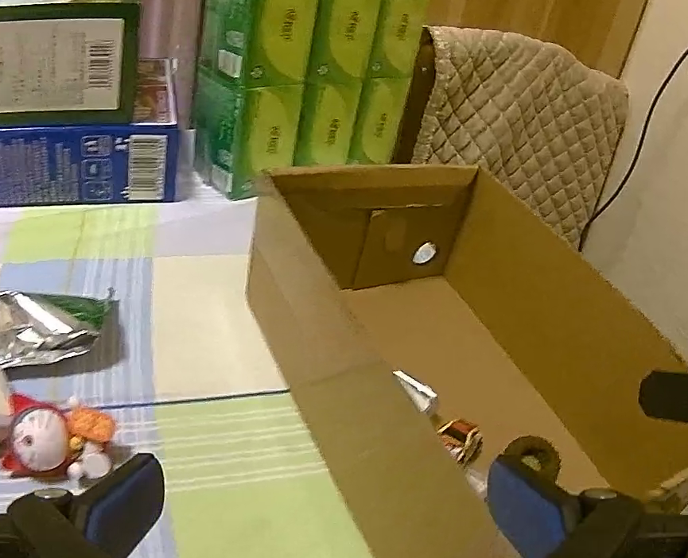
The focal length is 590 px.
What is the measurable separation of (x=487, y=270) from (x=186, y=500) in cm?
33.3

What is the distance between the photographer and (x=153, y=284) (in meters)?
0.499

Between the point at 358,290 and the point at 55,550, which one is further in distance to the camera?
the point at 358,290

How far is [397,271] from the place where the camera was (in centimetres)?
56.0

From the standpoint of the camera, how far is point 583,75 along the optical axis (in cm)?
84.1

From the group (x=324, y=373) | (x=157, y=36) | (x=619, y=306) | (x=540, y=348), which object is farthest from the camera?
(x=157, y=36)

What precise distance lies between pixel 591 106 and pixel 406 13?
0.404 meters

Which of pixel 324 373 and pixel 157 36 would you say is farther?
pixel 157 36

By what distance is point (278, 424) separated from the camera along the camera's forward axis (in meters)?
0.412

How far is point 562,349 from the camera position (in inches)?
18.05

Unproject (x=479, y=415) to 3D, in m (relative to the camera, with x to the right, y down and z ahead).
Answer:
(0.108, 0.108, 0.458)

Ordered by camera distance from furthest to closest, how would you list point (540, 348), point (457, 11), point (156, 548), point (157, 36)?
point (157, 36), point (457, 11), point (540, 348), point (156, 548)

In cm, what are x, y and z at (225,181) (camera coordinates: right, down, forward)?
(-12.6, -10.5, 62.5)

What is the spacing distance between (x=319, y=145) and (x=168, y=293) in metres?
0.270

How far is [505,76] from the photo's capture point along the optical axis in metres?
0.798

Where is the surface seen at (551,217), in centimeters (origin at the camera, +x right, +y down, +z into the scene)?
(34.9, -10.7, 95.9)

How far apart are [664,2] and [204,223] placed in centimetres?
81.1

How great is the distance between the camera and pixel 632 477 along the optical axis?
0.396 metres

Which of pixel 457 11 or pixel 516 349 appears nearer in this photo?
pixel 516 349

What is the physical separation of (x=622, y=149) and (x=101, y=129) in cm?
82.4

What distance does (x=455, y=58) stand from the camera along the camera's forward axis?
2.435 ft

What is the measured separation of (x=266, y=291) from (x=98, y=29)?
0.928 ft

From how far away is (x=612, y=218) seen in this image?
97.0 centimetres
